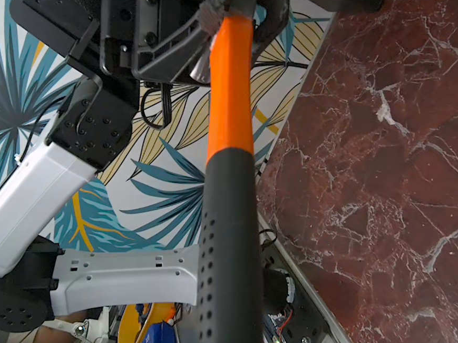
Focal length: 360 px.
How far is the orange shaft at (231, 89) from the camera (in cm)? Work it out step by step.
Actual size ≈ 1.4 cm
Edges: (211, 89), (250, 89)
Size in pixels = 250 − 211 = 39 px
Distance from the camera = focal length × actual size / size in pixels = 360 × 1.4 / 39 = 12.9 cm
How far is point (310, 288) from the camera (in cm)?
52.2
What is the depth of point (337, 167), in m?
0.544
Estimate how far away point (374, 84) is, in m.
0.524
